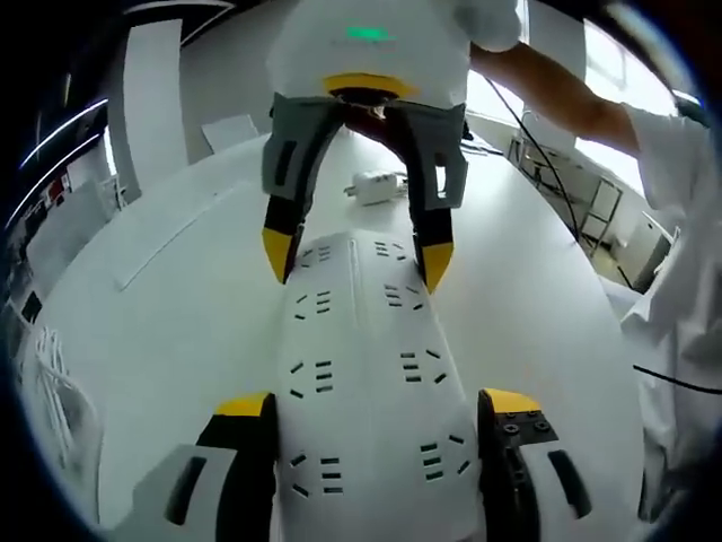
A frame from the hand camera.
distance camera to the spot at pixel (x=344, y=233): 18 cm.
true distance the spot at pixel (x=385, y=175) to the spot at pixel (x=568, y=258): 26 cm.
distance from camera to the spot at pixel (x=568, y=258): 23 cm.
